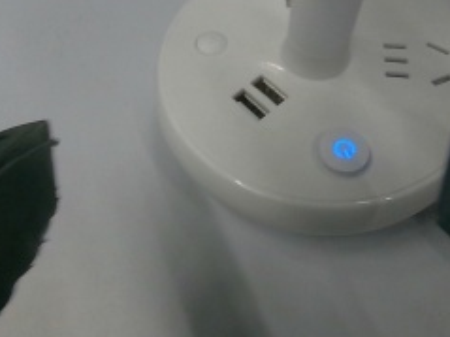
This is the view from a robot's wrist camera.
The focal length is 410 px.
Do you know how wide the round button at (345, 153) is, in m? The physical width of the round button at (345, 153) comes out to 0.015 metres.
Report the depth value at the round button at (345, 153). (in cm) From where the picture was taken, the round button at (345, 153) is about 12.5 centimetres away.
